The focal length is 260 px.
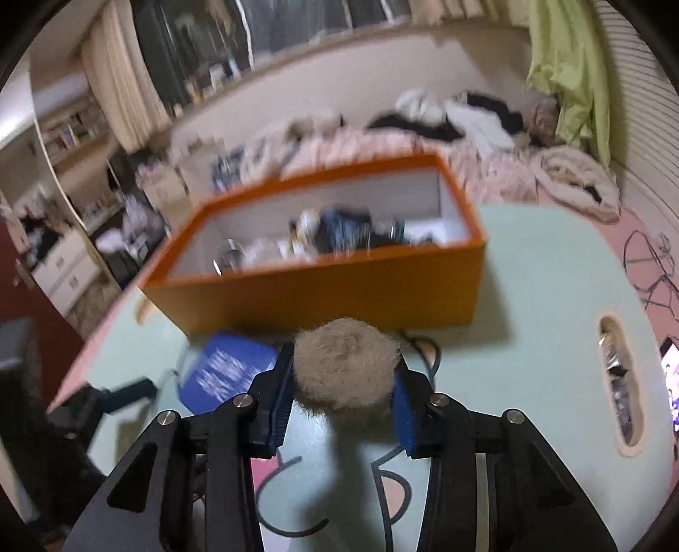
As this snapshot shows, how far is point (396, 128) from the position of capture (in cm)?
80.4

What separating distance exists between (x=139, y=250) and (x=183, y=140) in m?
0.68

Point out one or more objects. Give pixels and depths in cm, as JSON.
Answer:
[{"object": "table", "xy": [531, 306], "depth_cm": 14.3}, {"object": "orange box", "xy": [331, 293], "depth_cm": 14.2}, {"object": "fuzzy tan ball", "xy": [346, 370], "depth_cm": 10.8}]

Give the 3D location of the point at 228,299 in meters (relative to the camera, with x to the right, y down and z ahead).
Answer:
(-0.071, 0.010, 0.160)

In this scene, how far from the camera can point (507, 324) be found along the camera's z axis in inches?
5.57

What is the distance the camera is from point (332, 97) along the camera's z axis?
101.1cm

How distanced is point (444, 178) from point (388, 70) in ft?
3.65

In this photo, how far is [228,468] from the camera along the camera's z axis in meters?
0.05

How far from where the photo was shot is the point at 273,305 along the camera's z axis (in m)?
0.16

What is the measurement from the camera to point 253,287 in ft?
0.48

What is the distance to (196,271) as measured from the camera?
0.738 ft

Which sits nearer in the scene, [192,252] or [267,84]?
[192,252]

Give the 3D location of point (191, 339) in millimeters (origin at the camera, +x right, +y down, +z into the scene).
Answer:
(-131, 49, 206)

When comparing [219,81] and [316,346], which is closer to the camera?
[316,346]

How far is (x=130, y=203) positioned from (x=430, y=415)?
1.85 m

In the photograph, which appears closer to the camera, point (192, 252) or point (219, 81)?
point (192, 252)

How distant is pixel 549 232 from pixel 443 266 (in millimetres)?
164

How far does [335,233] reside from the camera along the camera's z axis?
0.19 meters
